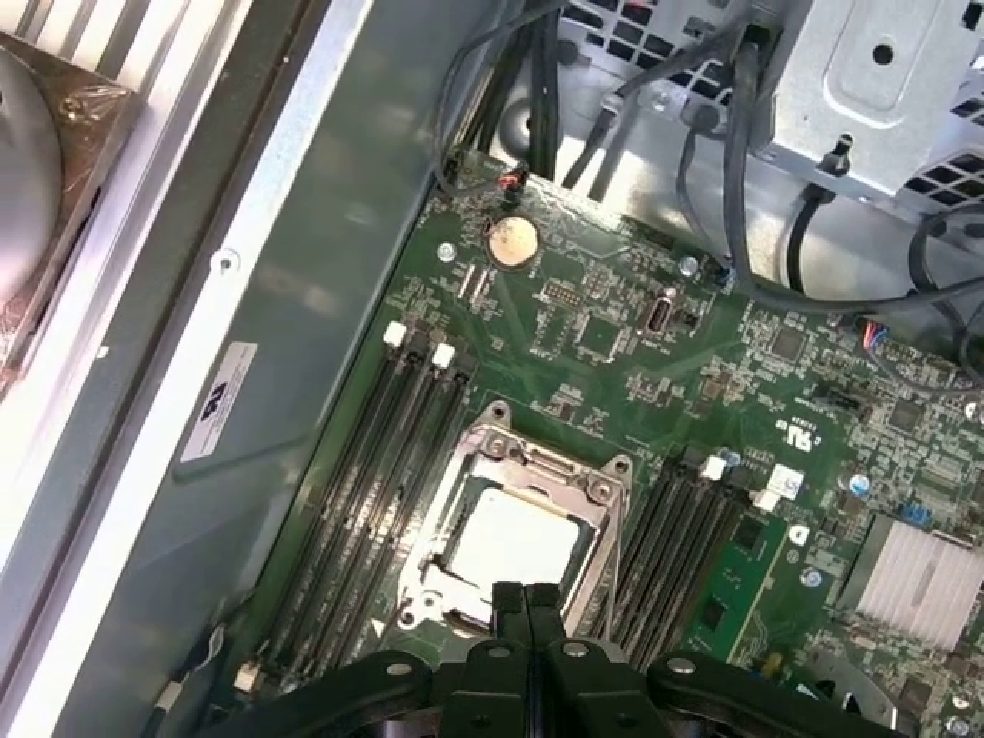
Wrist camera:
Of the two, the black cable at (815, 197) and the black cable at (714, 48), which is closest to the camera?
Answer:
The closer one is the black cable at (714, 48).
